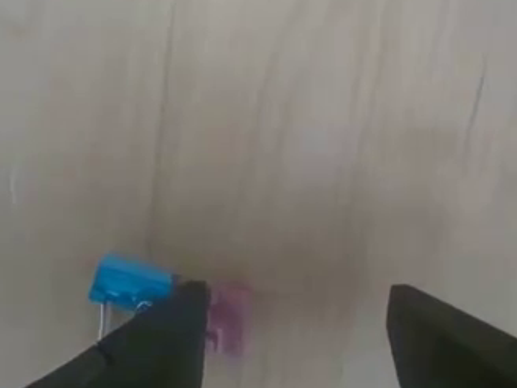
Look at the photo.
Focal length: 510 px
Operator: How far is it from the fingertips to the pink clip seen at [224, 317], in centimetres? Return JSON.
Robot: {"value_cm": 1.6}
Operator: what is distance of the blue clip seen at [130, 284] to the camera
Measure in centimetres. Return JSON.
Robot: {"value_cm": 10.0}
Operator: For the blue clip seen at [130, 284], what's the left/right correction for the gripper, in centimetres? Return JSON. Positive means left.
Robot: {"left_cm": 3.4}
